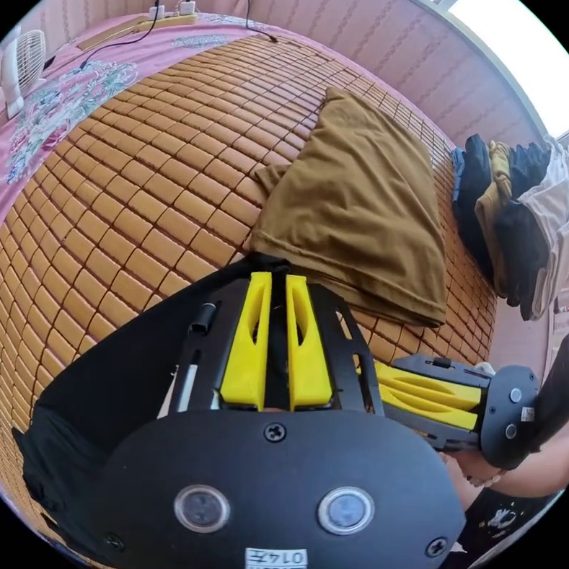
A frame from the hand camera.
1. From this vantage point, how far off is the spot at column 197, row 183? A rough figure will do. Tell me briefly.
Looks like 7 inches.
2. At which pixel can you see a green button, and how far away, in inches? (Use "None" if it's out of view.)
None
